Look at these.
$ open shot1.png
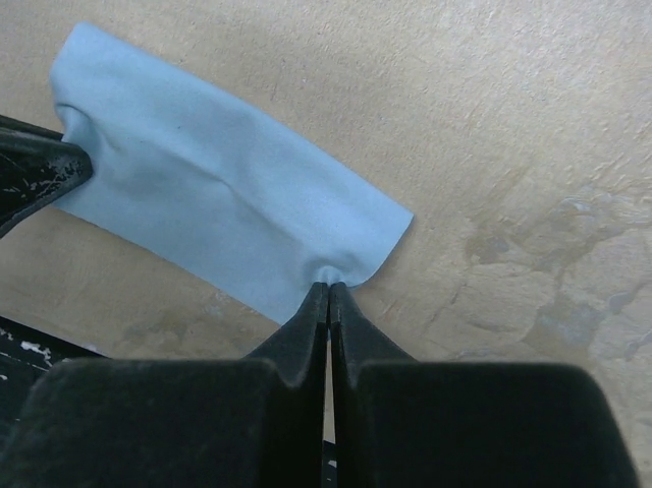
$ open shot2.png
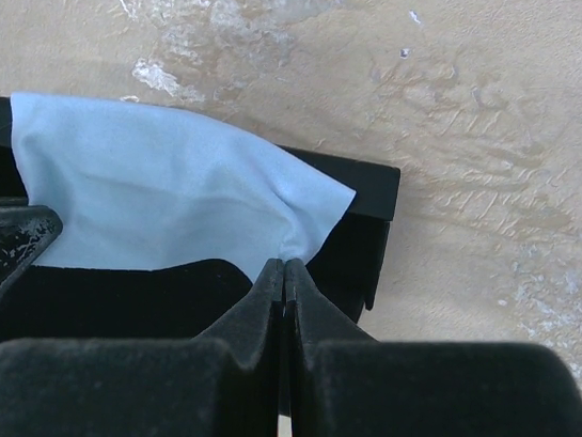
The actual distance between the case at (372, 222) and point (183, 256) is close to 0.074 m.
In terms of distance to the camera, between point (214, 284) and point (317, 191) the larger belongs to point (214, 284).
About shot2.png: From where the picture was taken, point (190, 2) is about 0.172 m away.
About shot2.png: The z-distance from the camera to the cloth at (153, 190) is 0.153 m.
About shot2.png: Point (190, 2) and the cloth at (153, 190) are 0.082 m apart.
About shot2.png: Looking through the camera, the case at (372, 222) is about 0.145 m away.
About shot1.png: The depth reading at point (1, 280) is 0.171 m.
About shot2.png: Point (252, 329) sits 0.084 m from the camera.
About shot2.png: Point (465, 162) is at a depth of 0.168 m.
